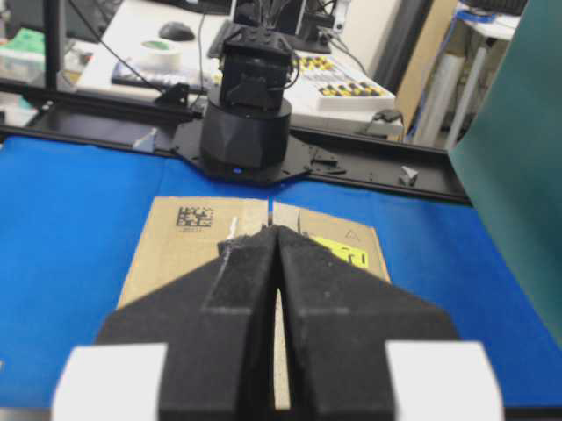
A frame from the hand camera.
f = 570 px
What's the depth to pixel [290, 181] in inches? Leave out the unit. 32.8
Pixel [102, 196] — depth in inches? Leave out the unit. 27.8
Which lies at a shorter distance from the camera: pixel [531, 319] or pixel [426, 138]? pixel [531, 319]
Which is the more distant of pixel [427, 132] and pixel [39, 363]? pixel [427, 132]
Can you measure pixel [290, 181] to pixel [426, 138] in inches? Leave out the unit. 84.8
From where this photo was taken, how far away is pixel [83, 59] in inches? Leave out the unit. 104.7
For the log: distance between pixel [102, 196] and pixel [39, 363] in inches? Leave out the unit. 10.9
